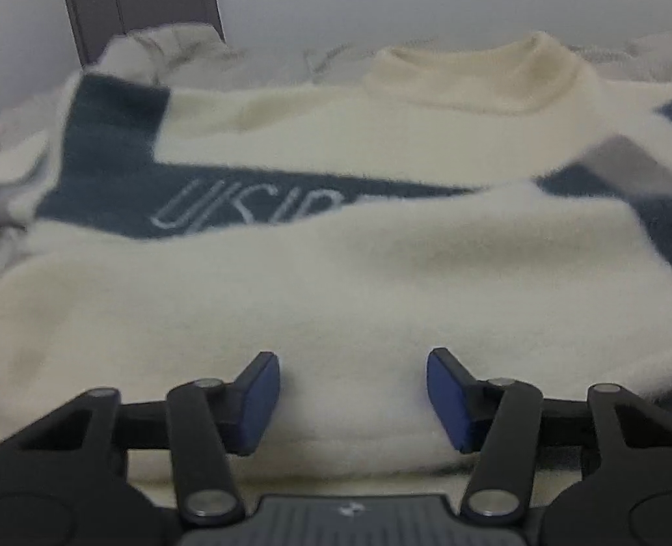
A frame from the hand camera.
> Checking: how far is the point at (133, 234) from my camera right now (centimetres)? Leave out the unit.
25.5
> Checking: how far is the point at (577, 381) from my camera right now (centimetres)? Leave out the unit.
12.6
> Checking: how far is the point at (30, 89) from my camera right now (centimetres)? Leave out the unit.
151.4
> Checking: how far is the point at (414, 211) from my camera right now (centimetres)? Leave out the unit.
19.5
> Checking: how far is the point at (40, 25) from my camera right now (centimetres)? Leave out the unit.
146.4
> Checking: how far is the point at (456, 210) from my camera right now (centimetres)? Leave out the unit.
19.2
